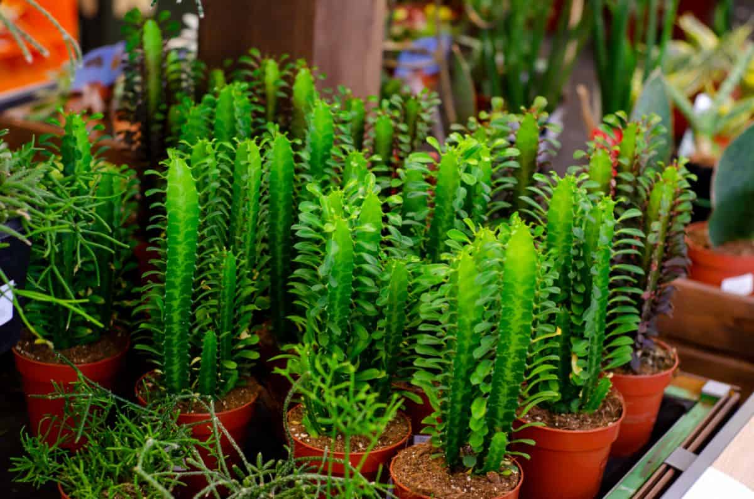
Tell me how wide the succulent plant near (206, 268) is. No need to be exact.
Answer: around 94 millimeters
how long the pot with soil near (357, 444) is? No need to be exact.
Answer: around 92 millimeters
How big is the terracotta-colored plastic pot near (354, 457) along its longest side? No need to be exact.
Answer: around 90 millimeters
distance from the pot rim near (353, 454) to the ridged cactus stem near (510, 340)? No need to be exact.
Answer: around 159 millimeters
